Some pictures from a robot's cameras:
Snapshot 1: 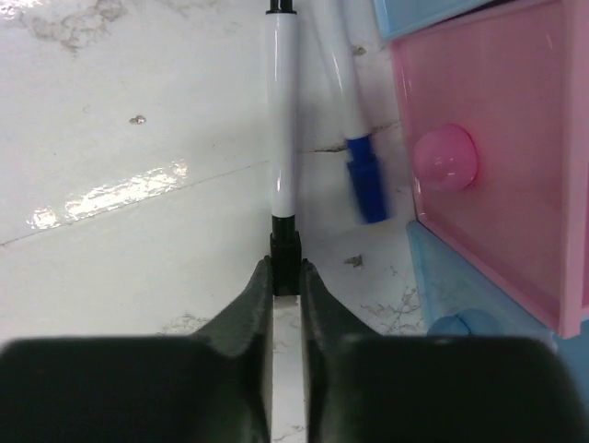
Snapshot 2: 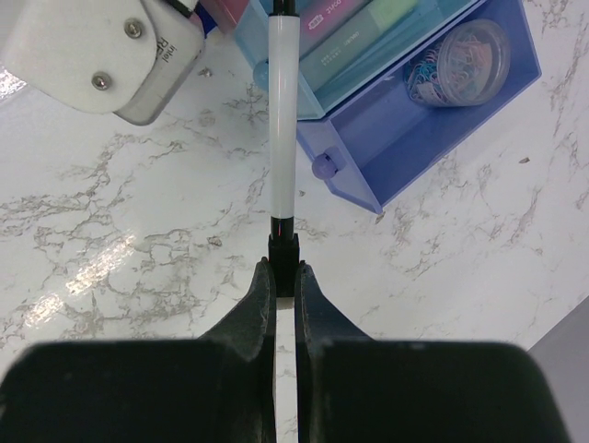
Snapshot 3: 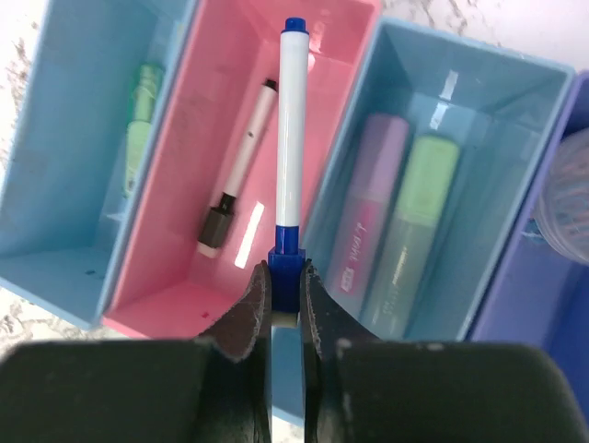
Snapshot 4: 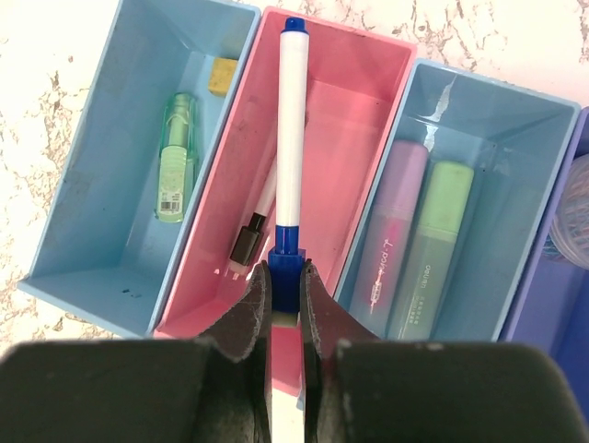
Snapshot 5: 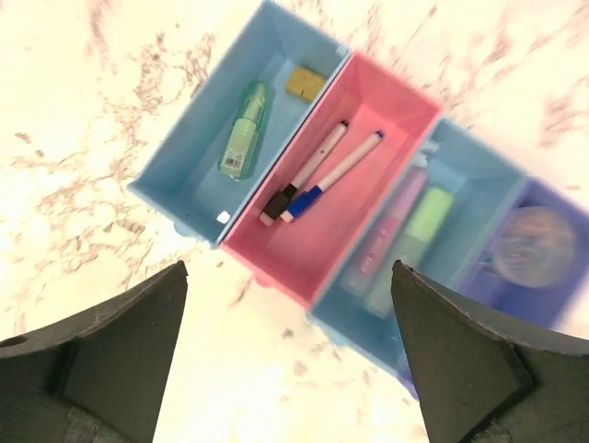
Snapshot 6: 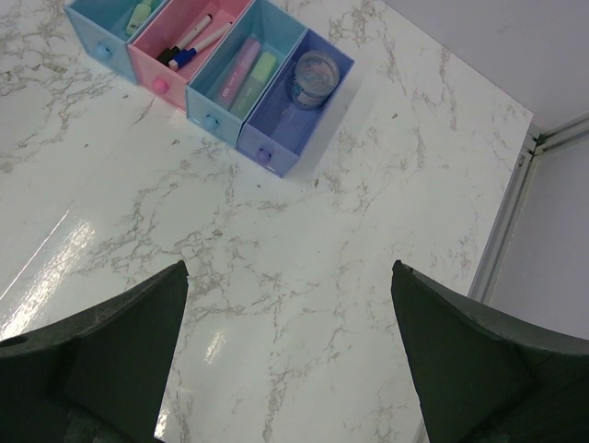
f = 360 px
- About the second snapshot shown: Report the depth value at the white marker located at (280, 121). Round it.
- ~5 inches
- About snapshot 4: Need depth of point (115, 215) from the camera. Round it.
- ~9 inches
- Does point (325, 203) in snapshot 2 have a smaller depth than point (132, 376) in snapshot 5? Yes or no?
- no
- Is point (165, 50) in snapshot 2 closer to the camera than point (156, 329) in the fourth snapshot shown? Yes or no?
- yes
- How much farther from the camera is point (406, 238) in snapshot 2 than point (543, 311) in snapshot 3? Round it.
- 6 inches
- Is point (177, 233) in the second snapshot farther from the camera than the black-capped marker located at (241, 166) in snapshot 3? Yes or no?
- yes
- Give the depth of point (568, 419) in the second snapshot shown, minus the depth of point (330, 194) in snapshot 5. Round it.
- 4 inches
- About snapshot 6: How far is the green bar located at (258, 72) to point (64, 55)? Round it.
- ~10 inches
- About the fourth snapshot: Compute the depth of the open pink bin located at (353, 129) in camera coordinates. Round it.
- ~9 inches
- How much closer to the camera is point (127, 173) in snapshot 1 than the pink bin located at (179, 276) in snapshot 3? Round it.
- 4 inches
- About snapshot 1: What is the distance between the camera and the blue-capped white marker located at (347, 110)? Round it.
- ~5 inches
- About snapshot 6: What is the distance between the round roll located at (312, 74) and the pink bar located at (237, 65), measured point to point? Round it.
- ~4 inches
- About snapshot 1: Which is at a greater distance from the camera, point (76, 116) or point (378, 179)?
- point (378, 179)
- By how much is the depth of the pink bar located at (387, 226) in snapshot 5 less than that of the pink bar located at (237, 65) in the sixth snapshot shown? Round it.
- 7 inches
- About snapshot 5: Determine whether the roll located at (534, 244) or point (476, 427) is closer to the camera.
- point (476, 427)
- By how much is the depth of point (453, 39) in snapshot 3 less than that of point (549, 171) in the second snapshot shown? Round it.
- 10 inches
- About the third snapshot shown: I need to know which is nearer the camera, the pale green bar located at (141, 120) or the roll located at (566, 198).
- the roll
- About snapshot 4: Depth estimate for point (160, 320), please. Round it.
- ~7 inches
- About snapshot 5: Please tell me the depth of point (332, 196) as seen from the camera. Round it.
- ~12 inches
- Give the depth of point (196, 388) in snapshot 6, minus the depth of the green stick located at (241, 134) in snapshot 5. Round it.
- 4 inches
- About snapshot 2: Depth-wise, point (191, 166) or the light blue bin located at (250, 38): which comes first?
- the light blue bin located at (250, 38)
